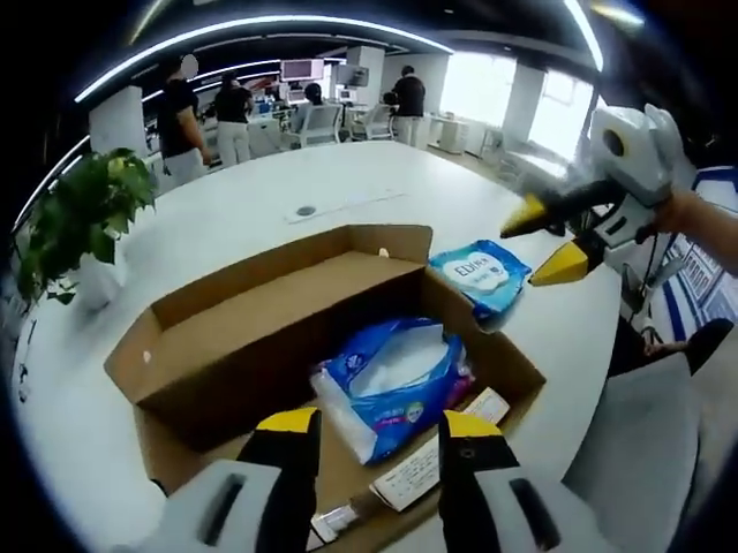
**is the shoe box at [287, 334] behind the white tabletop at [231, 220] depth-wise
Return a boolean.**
false

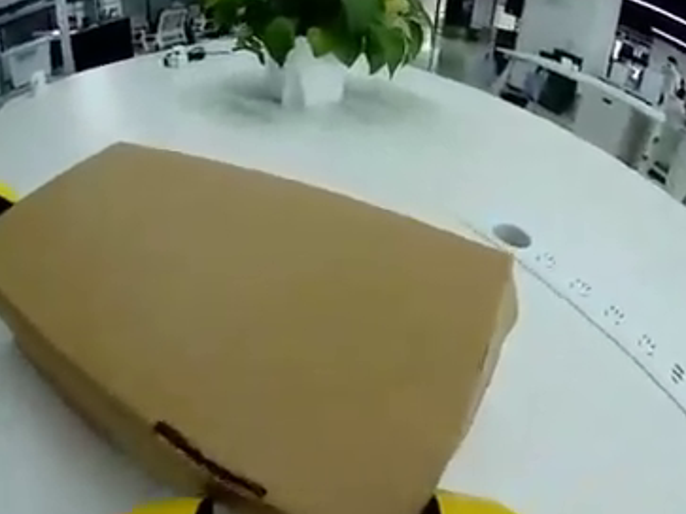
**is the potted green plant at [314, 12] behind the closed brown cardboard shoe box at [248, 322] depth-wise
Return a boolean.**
true

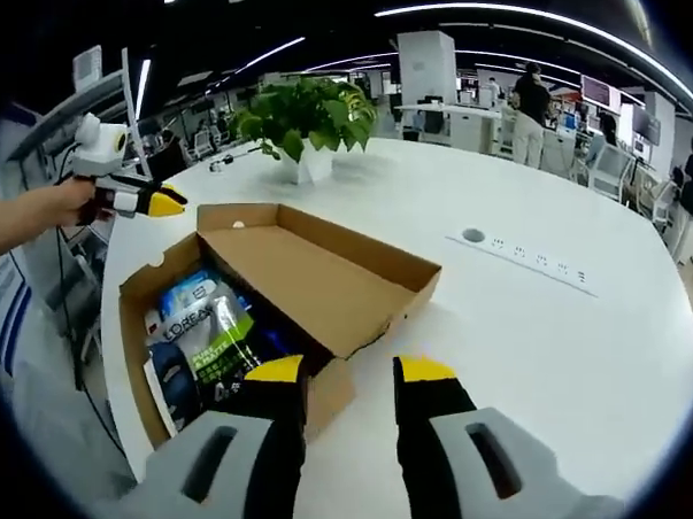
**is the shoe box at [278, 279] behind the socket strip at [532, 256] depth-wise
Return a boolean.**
false

